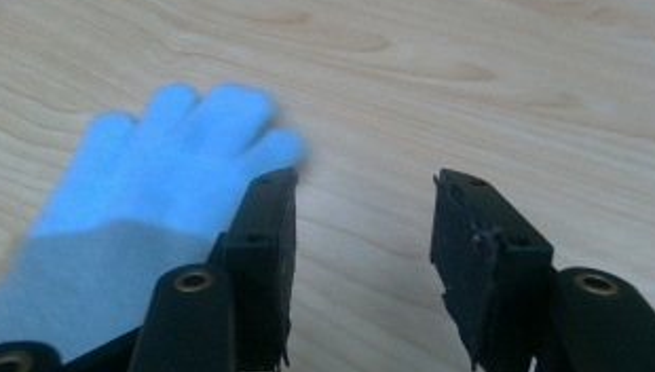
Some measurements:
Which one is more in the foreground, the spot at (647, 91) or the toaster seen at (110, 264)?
can't see any toaster
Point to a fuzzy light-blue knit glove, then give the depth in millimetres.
(155, 210), 161 millimeters
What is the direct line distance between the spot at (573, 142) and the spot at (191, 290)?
172 millimeters
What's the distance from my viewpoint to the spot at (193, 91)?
197 millimeters
